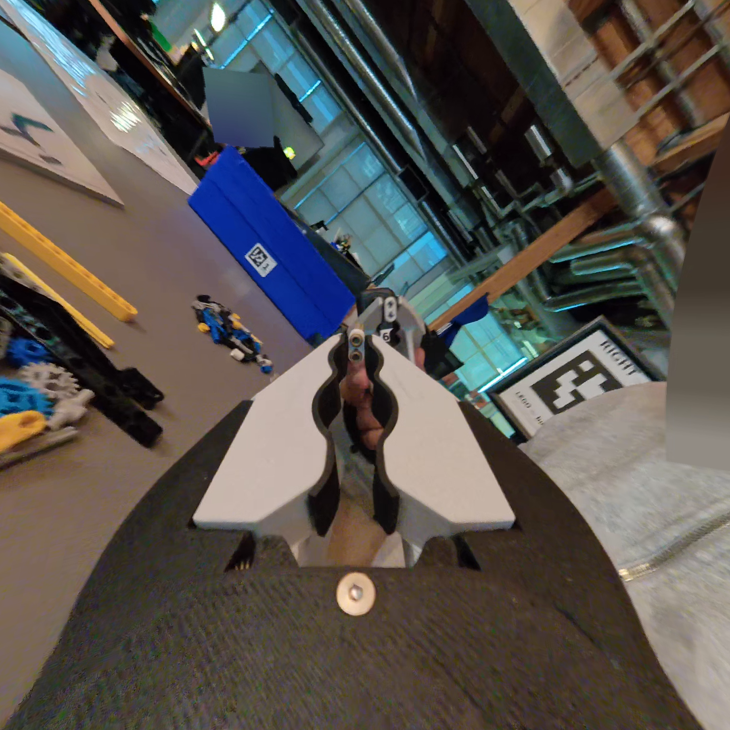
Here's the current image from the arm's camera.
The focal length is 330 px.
How far is the spot at column 404, row 45 from me, looking through this camera (cm)? Roughly is fine. Use a full sentence.

The spot at column 404, row 45 appears at a camera distance of 416 centimetres.

i need the depth for the spot at column 325, row 229
(in cm) Roughly is fine. Use a full sentence.

Seen from the camera, the spot at column 325, row 229 lies at a depth of 443 centimetres.

Out of the spot at column 188, row 418 and the spot at column 611, row 75, which one is the farther away? Use a full sentence.

Given the spot at column 188, row 418 and the spot at column 611, row 75, the farther one from the lens is the spot at column 611, row 75.

I want to know how far the spot at column 560, row 394 is from the camera. (in cm) Roughly is fine. Use a full sentence.

The spot at column 560, row 394 is at a depth of 75 centimetres.

Quick one: depth of the spot at column 649, row 504 (cm)? Roughly is fine. Use a full sentence.

The estimated depth of the spot at column 649, row 504 from the camera is 21 centimetres.

What distance is the spot at column 565, row 19 from the camera at (cm)? Roughly is fine. Use a full sentence.

The camera depth at the spot at column 565, row 19 is 210 centimetres.

